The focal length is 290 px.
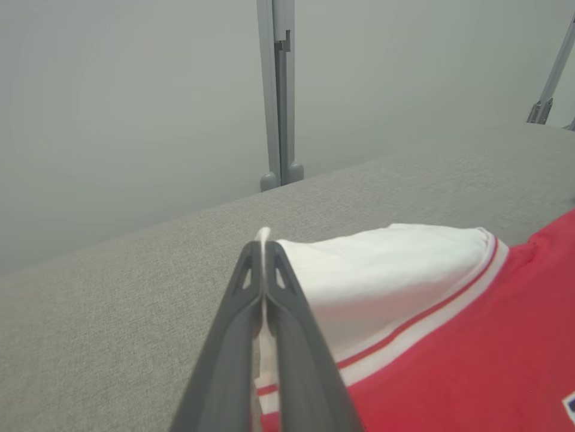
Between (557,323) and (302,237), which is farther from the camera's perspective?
(302,237)

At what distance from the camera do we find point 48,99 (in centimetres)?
40.2

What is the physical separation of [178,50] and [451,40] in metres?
0.639

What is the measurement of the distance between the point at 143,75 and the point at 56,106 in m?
0.136

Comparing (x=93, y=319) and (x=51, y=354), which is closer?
(x=51, y=354)

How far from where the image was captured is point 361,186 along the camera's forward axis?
13.28 inches

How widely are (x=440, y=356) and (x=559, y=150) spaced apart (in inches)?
15.72

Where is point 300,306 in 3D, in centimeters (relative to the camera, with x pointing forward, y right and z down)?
(7.6, 0.3, 2.4)

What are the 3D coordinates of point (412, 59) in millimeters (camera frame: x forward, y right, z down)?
(703, 288, -360)

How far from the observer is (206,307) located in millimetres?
199

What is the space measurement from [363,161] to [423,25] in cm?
31.8

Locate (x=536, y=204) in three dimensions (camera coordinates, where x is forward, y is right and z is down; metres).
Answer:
(0.284, 0.234, -0.011)

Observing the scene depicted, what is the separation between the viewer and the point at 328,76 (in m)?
0.624

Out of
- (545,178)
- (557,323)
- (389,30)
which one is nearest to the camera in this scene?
(557,323)

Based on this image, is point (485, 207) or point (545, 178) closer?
point (485, 207)

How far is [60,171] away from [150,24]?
269 millimetres

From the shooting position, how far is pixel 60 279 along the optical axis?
0.786 feet

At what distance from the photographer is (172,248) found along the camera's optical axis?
0.262m

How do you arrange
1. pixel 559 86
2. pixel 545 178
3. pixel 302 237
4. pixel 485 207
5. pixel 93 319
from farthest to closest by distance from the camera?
pixel 559 86
pixel 545 178
pixel 485 207
pixel 302 237
pixel 93 319

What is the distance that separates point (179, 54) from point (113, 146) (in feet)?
0.607

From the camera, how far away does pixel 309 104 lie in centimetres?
63.7

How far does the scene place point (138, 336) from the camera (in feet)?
0.596

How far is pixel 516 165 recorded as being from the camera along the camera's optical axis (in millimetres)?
357
